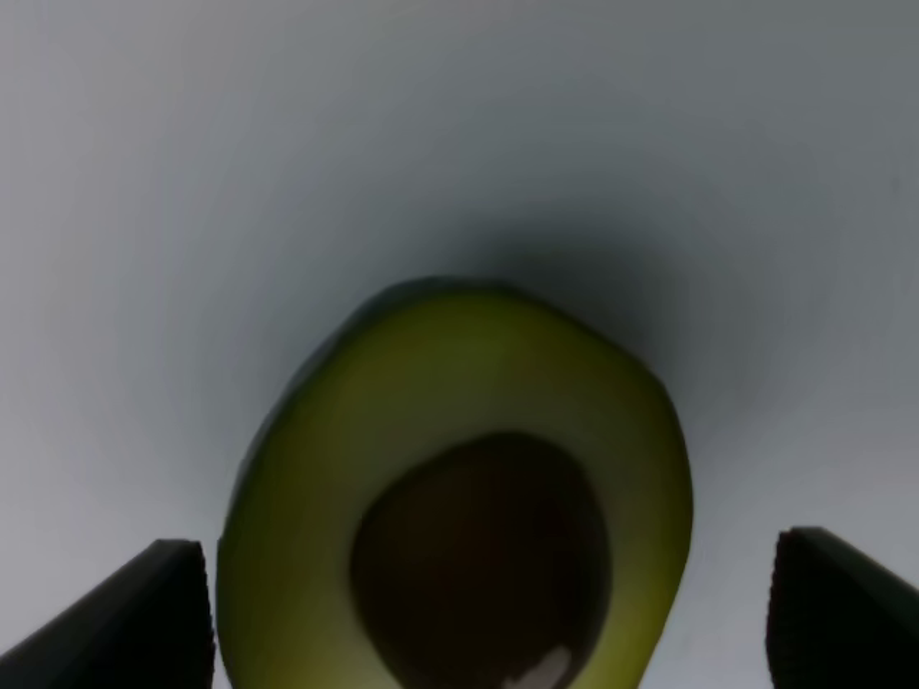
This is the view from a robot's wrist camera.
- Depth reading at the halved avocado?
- approx. 4.1 inches
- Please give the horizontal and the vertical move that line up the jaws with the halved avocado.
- left by 0.2 inches and up by 0.7 inches
